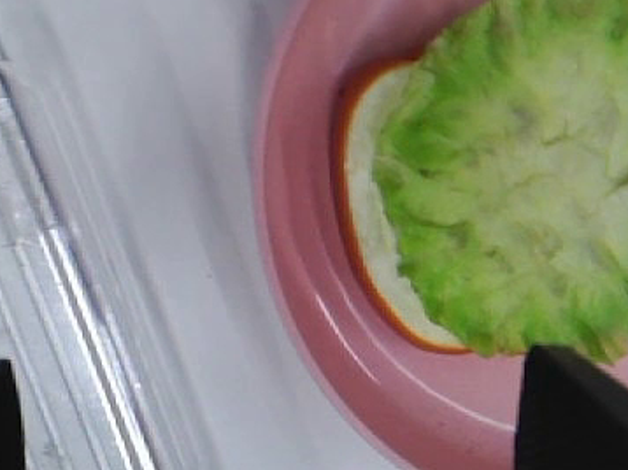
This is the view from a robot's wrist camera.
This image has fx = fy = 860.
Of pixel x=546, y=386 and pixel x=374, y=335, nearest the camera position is pixel x=546, y=386.
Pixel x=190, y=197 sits 28.3 centimetres from the camera.
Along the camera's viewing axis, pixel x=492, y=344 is 27.2 centimetres out.
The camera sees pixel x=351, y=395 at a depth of 27.6 centimetres.
